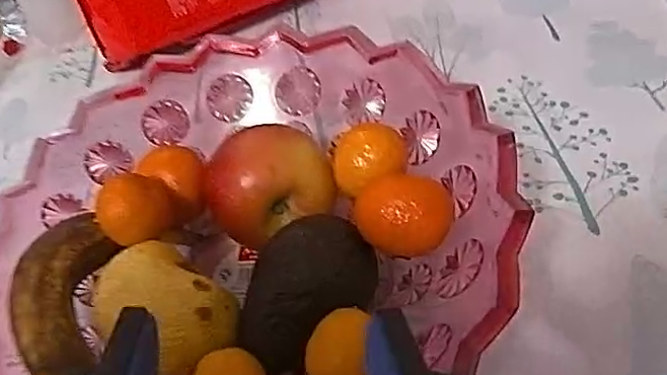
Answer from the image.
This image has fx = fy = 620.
- Would a person facing the camera need to reach to their left to get the brown banana?
= no
- If an outpainting tool extended the scene outward past the brown banana, away from the apple, which border would grow, left or right?
= left
- Reading the objects left to right like words in a sentence, does the tangerine at pixel [406, 212] come before or after the apple?
= after
